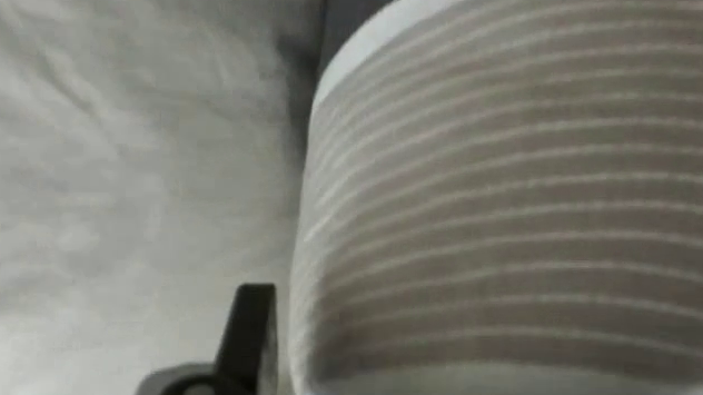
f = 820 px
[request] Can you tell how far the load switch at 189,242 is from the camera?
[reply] no load switch in view
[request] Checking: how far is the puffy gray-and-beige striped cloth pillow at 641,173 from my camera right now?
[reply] roughly 130 millimetres
